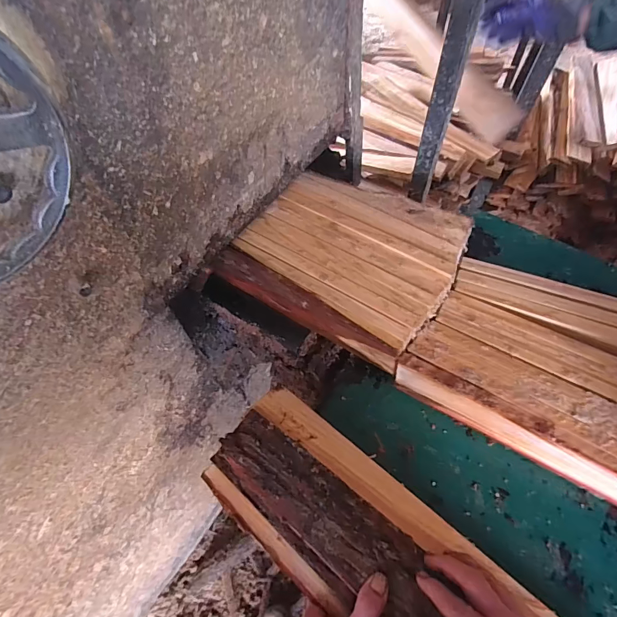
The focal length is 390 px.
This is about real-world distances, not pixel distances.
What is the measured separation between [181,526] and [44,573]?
1.387 feet

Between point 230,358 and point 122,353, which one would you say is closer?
point 122,353

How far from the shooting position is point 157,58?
33.1cm

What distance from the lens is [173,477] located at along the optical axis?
77.4cm

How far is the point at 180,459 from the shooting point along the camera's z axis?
752 millimetres

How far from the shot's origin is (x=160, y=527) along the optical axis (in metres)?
0.840

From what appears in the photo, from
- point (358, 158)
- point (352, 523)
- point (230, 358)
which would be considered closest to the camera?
point (352, 523)

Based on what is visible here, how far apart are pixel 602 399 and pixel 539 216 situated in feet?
3.454

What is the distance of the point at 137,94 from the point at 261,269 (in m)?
0.261

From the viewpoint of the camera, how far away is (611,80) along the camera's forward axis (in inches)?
48.86

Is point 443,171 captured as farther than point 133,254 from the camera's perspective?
Yes

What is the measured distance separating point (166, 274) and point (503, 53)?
1441 millimetres

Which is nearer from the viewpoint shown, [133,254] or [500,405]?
[133,254]

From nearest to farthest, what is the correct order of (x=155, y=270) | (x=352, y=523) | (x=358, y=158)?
1. (x=352, y=523)
2. (x=155, y=270)
3. (x=358, y=158)

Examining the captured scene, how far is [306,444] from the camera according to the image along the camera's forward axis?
46.7 cm

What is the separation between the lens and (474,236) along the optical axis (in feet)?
2.311

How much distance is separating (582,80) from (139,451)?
1.638 m

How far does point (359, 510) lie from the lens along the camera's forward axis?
1.373ft

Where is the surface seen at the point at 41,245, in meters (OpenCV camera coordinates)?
(-0.183, -0.043, 0.268)

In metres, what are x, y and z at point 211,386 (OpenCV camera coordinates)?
(-0.178, 0.144, 0.715)

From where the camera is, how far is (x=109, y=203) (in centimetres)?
35.9

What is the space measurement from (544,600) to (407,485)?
178mm

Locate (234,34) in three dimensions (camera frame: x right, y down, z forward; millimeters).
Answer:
(-73, -272, 388)
